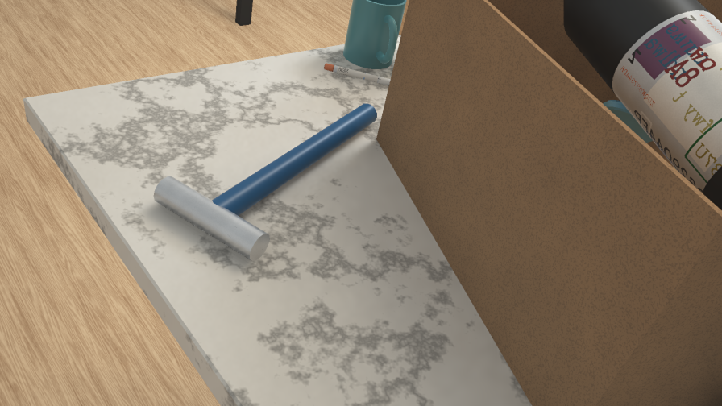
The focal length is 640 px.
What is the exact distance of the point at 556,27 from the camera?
28.01 inches

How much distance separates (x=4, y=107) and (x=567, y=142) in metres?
1.906

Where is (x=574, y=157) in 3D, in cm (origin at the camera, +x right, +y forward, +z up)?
(14.1, 42.2, 3.0)

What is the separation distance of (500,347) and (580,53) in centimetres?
39.7

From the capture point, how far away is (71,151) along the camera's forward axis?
61.7 centimetres

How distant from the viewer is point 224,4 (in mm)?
2775

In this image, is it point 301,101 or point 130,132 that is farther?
point 301,101

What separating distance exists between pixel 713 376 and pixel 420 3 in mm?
404

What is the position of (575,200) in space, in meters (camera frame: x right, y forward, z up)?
(0.142, 0.423, 0.002)

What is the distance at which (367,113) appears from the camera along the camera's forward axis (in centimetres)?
73.3

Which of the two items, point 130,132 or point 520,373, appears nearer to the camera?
point 520,373

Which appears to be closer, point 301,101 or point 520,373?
point 520,373

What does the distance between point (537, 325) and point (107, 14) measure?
244.9 centimetres

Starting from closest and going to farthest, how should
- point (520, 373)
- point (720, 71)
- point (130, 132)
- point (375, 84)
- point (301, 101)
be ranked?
point (720, 71) < point (520, 373) < point (130, 132) < point (301, 101) < point (375, 84)

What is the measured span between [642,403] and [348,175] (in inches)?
13.88

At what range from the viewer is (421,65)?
620mm

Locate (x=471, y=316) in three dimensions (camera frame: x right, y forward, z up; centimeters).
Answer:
(9.4, 54.3, -9.7)

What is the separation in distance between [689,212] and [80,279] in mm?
1376

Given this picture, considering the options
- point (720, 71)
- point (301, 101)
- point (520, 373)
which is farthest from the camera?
point (301, 101)

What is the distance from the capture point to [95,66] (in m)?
2.172

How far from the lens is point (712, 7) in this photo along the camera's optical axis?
0.766 m

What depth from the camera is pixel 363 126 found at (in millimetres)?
726

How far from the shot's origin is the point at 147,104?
0.705 metres
